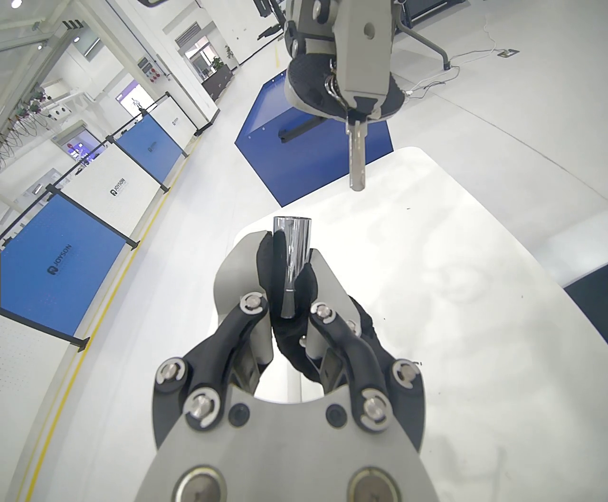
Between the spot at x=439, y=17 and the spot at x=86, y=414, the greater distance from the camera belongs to the spot at x=439, y=17.
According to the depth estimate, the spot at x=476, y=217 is 0.38 m from the camera.
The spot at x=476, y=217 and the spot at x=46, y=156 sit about 5.70 m from each other.
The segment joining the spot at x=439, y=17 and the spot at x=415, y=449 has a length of 4.60 m.
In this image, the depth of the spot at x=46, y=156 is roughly 3.52 m.
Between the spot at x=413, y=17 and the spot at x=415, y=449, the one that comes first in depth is the spot at x=415, y=449.
